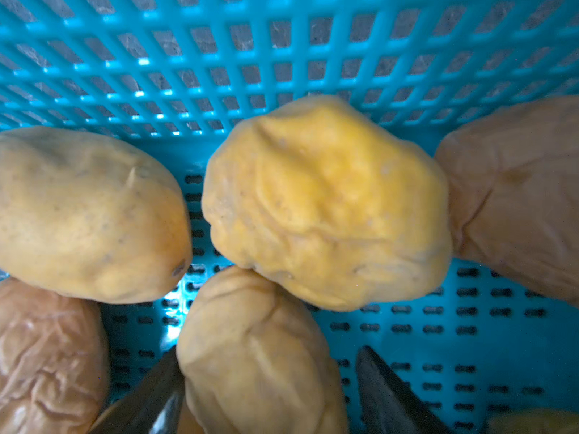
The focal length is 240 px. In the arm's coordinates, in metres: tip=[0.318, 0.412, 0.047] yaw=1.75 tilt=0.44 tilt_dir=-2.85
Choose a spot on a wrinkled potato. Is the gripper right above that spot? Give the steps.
Wrinkled potato: at (250, 380)
Going straight down, the gripper lands at: (277, 356)
Error right in the picture ≈ -0.007 m
Error up in the picture ≈ 0.007 m (as if seen from straight overhead; perspective puts the point's pixel below the landing spot)
Picture right, in the arm's axes = (cos(yaw), sin(yaw)) = (cos(1.75), sin(1.75)) = (-0.178, 0.984)
Picture up, in the arm's axes = (-sin(yaw), cos(yaw)) = (-0.984, -0.178)
Move = error right × picture right + error up × picture up = -0.007 × (-0.178, 0.984) + 0.007 × (-0.984, -0.178) = (-0.006, -0.008) m
Target = tip + move = (0.318, 0.412) + (-0.006, -0.008) = (0.312, 0.404) m
Length of the move = √((-0.006)² + (-0.008)²) = 0.010 m
Lined up (within 0.02 m)? 0.010 < 0.02, so yes
